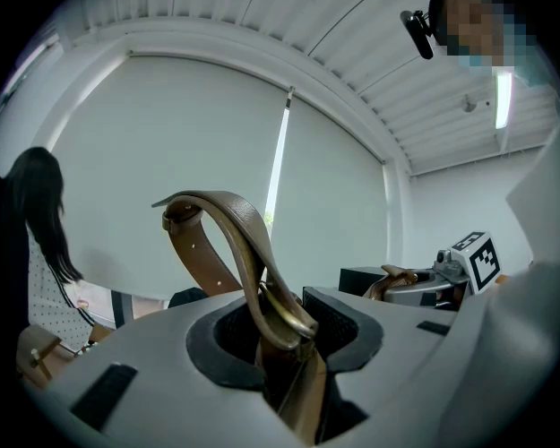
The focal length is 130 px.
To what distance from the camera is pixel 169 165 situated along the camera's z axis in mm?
566

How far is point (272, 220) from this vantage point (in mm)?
814

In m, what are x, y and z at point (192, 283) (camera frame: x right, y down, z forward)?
(-0.457, 0.313, 0.603)

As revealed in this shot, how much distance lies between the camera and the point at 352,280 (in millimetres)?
633

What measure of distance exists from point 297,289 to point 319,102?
1.684m

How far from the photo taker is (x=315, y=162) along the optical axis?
3.349 feet

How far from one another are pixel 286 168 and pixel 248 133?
0.350m

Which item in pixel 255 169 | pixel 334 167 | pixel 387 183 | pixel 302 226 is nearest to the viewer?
pixel 255 169

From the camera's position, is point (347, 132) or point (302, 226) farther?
point (347, 132)

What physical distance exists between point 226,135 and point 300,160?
1.796 ft

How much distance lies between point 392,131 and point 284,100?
1710mm

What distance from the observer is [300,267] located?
869 mm

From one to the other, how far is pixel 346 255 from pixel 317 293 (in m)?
1.162

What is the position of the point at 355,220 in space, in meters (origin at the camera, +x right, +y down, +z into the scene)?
(0.722, -0.028, 1.194)

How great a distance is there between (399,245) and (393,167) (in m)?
1.173

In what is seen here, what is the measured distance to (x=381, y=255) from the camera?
1440 mm

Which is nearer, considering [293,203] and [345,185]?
[293,203]

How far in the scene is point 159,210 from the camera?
1.778 ft

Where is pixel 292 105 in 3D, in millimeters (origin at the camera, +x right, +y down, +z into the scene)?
(110, -1069, 972)

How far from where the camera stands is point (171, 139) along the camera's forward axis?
22.11 inches

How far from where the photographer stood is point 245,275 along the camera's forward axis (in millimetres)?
83

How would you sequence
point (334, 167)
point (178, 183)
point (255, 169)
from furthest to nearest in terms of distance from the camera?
point (334, 167), point (255, 169), point (178, 183)

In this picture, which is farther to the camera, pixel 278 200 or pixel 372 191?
pixel 372 191
